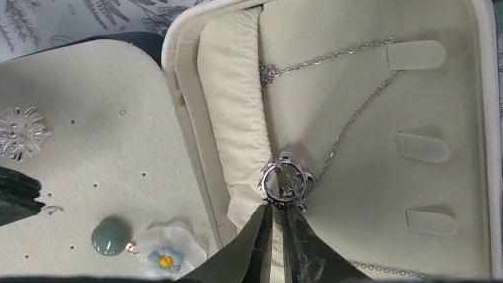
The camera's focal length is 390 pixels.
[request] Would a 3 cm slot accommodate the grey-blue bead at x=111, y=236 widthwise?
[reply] yes
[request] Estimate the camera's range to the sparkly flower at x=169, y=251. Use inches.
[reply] About 6.2 in.
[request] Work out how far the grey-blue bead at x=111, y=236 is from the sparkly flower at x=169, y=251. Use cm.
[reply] That's roughly 2.3 cm.
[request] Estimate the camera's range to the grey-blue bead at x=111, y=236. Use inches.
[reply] The grey-blue bead at x=111, y=236 sits about 6.0 in away.
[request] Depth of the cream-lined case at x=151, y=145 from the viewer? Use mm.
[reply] Around 146 mm.
